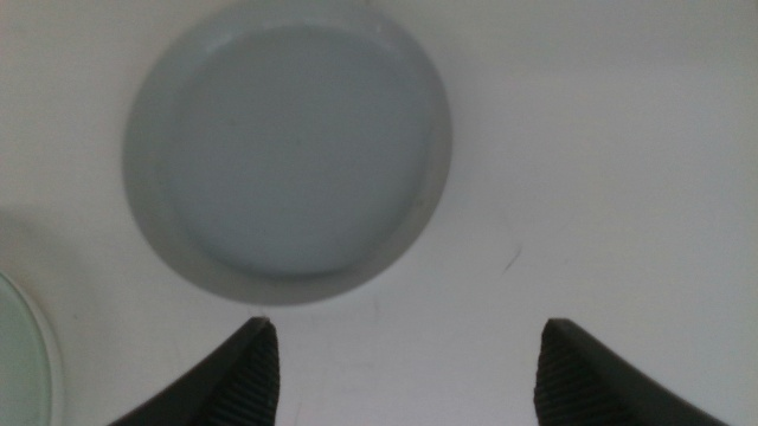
Sorting detections by x descending, would the mint green bowl at x=18, y=354 come after or before an object sitting exactly at the image centre?
1. after
2. before
-> 1. after
If someone accidentally deleted half the image and the part of the mint green bowl at x=18, y=354 survived, which half went, left or right?
1. left
2. right
-> 2. right
